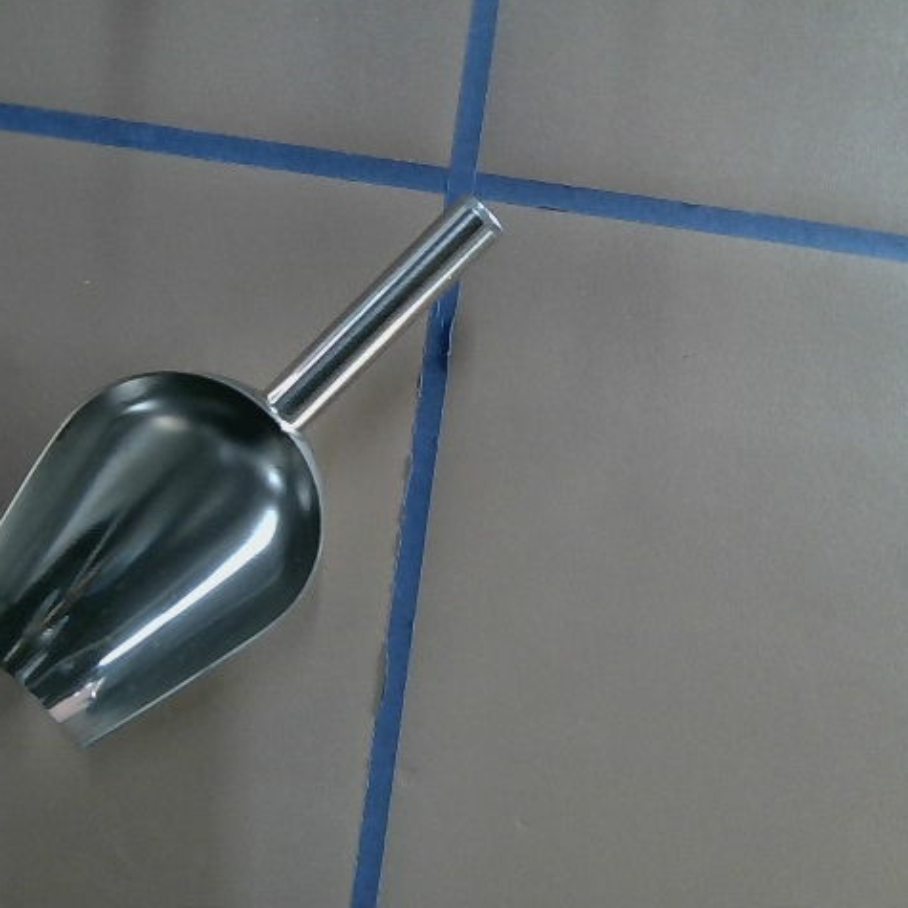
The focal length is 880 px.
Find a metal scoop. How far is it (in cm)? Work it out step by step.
Position in the image: (157, 545)
Opposite edges: (14, 677), (484, 207)
Span in the image = √((484 − 14)² + (677 − 207)²) = 665 px
True span ≈ 23.1 cm
Distance = focal length × true span / span in the image = 880 × 23.1 / 665 = 30.6 cm
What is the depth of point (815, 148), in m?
0.34
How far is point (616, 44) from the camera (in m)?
0.34
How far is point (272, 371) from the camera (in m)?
0.33
